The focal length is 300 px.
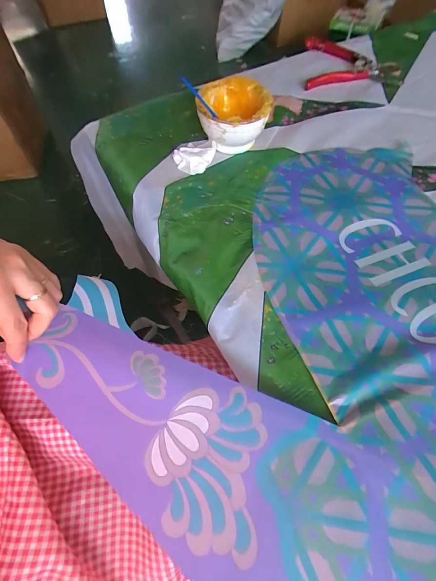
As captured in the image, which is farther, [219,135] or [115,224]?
[115,224]

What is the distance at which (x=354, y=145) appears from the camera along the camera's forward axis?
1.435 feet

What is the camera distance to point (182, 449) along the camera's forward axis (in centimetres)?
24.4

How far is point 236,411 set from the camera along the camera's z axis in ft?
0.833

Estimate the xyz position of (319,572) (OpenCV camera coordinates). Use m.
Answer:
(0.068, 0.190, 0.204)

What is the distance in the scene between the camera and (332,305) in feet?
1.008

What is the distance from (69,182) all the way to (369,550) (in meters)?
1.527

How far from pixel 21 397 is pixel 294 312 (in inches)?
13.10

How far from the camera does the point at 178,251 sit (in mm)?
358

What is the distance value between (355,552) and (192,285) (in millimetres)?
254

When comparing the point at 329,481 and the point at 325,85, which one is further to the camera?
the point at 325,85

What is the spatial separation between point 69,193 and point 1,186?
0.403 meters

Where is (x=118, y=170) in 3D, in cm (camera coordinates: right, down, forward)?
(-14.1, -17.0, 42.9)

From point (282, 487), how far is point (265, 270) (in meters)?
0.199

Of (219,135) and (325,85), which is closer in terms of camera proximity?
(219,135)

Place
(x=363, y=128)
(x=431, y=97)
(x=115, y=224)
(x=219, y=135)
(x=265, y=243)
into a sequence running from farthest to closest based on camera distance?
(x=115, y=224)
(x=431, y=97)
(x=363, y=128)
(x=219, y=135)
(x=265, y=243)

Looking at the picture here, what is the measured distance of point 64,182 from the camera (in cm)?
135.3

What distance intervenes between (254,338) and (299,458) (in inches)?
4.16

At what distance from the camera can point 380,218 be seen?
37.0 cm

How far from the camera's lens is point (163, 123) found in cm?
44.3

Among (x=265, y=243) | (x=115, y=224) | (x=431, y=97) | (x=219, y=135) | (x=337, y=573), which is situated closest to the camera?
(x=337, y=573)

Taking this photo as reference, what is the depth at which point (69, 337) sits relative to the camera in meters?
0.281

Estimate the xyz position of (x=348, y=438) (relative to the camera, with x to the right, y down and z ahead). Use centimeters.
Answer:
(10.5, 11.9, 24.3)
